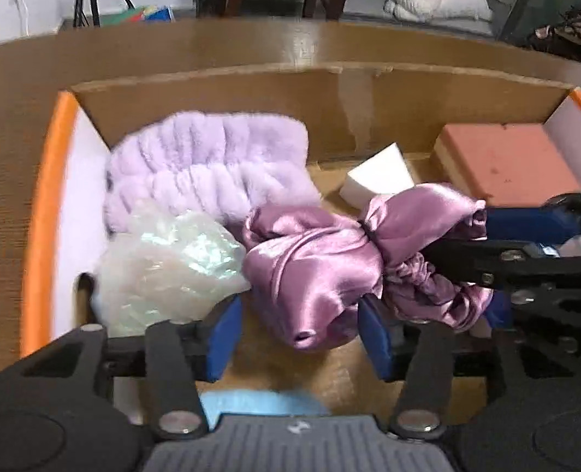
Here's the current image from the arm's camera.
Q1. depth from camera for point (194, 17)
(in inches) A rough figure will do.
A1. The distance between the lens and point (194, 17) is 58 inches.

Q2. I'm wondering how far point (149, 37) is from point (434, 198). (in inches) A rough figure will do.
A2. Straight-line distance, point (434, 198) to point (149, 37): 10 inches.

Q3. How far apart are point (122, 6) and point (70, 96) in real space, point to point, in inches? A rough figure will do.
A3. Measured point to point, point (122, 6) and point (70, 96) are 59 inches apart.

